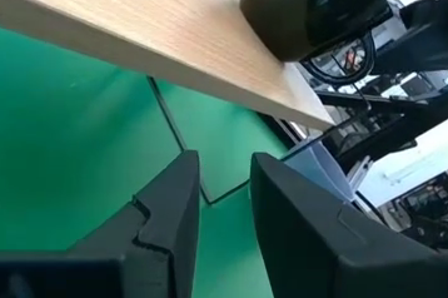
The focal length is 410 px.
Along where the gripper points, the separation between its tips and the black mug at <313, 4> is 208 millimetres.
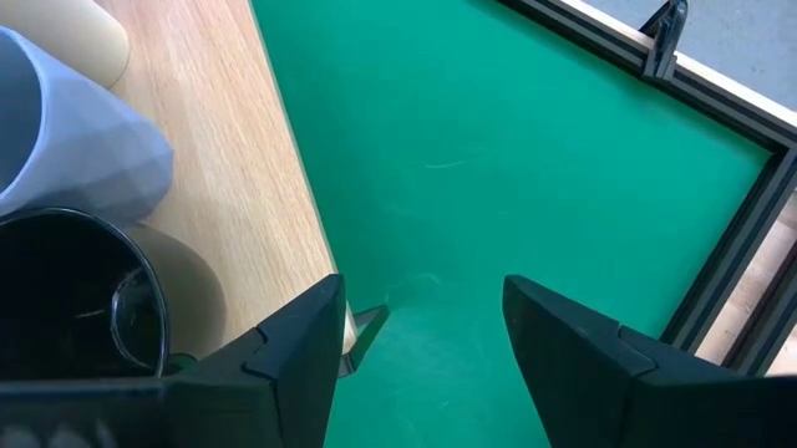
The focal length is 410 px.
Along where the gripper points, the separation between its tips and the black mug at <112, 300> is 114 millimetres.
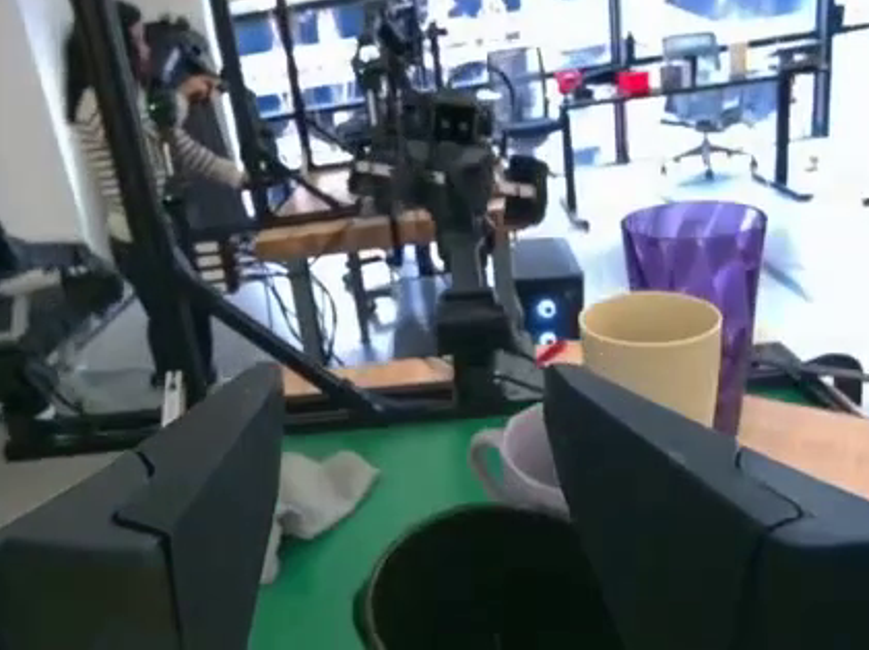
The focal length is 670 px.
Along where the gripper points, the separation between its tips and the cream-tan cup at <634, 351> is 228 millimetres.
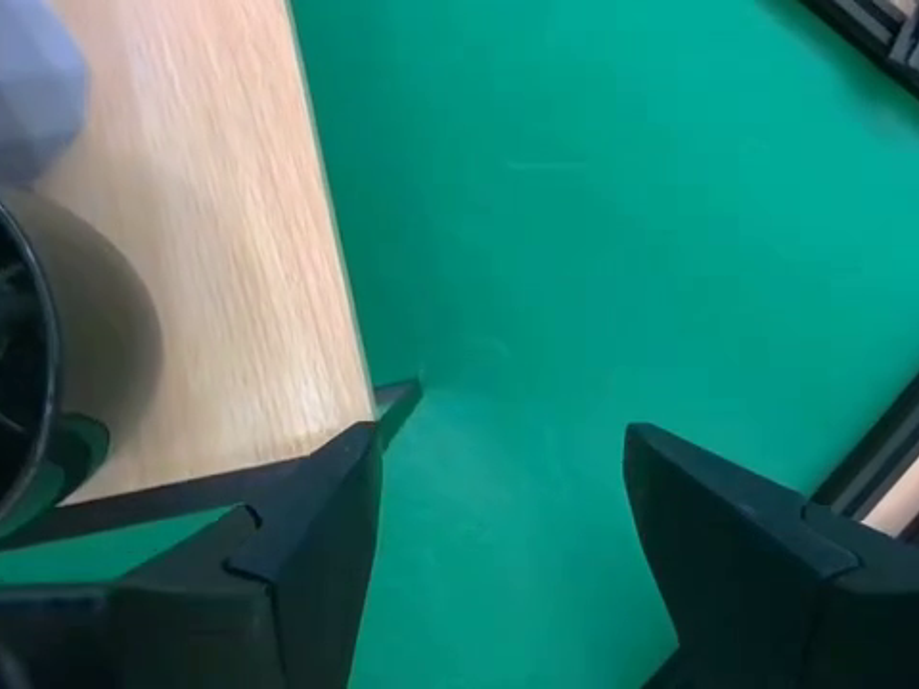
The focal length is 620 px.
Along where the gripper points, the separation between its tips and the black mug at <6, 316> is 117 millimetres.
